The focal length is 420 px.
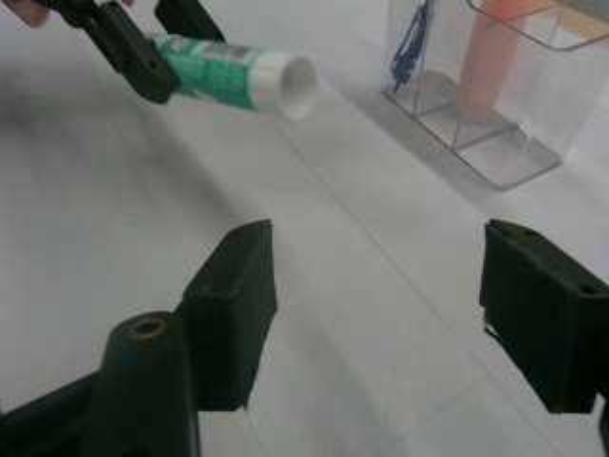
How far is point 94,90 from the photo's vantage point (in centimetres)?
32.2

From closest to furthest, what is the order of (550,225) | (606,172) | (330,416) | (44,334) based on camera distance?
(330,416)
(44,334)
(550,225)
(606,172)

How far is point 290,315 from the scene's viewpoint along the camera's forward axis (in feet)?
0.624

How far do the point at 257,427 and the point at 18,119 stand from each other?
271mm

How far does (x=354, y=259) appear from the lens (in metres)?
0.208

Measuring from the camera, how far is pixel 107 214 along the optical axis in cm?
23.8

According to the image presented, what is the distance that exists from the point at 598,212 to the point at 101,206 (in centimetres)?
28.0

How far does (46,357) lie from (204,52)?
14.4 centimetres

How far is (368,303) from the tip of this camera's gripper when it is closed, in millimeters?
86

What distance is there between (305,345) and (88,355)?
0.303 feet

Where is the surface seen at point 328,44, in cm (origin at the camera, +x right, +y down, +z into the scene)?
(2.1, -15.9, 35.7)

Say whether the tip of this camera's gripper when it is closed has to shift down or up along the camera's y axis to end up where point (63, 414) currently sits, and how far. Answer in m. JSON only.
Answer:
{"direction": "down", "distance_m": 0.020}

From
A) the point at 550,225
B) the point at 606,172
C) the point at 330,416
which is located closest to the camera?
the point at 330,416

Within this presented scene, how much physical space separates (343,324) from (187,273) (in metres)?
0.081

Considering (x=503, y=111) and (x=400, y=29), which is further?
(x=400, y=29)

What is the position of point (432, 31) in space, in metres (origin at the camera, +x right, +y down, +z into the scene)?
(0.074, -0.113, 0.230)

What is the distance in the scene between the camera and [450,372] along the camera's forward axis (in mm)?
168

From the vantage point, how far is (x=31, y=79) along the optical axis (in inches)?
13.13

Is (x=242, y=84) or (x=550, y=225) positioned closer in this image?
(x=242, y=84)

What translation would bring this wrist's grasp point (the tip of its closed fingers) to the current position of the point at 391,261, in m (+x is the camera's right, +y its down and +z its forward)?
(0.025, 0.010, 0.095)

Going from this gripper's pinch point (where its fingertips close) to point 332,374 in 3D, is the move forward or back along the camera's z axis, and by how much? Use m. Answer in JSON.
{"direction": "forward", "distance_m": 0.060}

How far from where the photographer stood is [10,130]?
291mm

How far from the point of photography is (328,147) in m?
0.266

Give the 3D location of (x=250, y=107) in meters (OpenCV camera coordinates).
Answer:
(-0.021, -0.049, 0.169)

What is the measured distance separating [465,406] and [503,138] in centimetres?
13.7

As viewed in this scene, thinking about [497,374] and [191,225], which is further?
[191,225]

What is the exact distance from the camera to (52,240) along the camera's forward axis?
22.7cm
